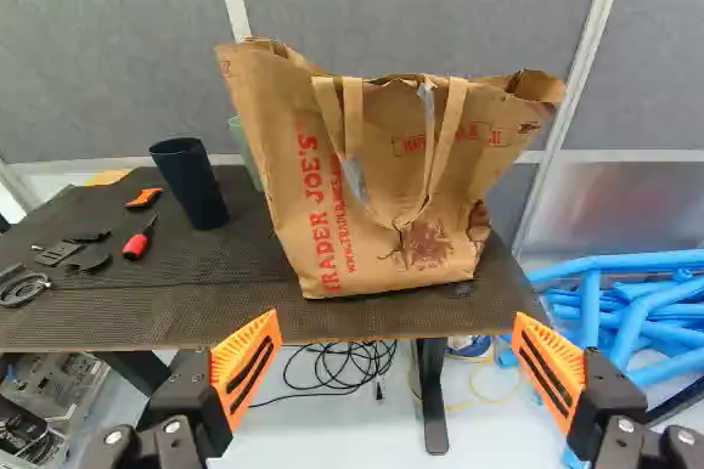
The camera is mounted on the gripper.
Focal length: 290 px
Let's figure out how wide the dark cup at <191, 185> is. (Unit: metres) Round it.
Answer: around 0.08 metres
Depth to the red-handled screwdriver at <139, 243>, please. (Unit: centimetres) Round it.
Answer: around 54 centimetres
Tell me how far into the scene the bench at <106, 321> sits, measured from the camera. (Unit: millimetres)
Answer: around 430 millimetres
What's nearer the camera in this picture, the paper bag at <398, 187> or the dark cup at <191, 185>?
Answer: the paper bag
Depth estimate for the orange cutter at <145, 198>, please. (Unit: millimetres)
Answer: around 680 millimetres
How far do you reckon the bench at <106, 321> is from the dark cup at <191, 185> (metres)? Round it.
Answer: around 0.27 metres
